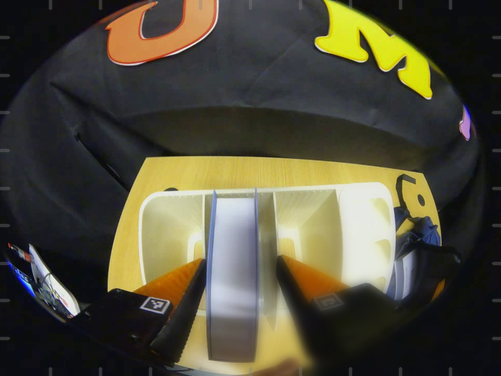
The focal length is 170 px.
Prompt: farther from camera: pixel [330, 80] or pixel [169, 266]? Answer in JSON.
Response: {"answer": "pixel [330, 80]"}

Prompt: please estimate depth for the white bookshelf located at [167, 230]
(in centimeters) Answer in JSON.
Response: {"answer_cm": 21.0}

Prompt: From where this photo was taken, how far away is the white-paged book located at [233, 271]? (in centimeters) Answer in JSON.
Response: {"answer_cm": 9.6}

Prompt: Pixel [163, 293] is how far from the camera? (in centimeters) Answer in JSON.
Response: {"answer_cm": 7.2}

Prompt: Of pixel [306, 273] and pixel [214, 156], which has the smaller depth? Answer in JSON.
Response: {"answer": "pixel [306, 273]"}

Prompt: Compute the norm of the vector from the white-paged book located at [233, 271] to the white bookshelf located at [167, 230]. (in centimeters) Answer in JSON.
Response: {"answer_cm": 15.8}

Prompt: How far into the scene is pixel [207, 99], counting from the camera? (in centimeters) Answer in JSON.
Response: {"answer_cm": 28.2}

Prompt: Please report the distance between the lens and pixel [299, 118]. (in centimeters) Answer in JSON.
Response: {"answer_cm": 31.4}

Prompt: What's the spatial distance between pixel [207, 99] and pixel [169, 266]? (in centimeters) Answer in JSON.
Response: {"answer_cm": 34.9}

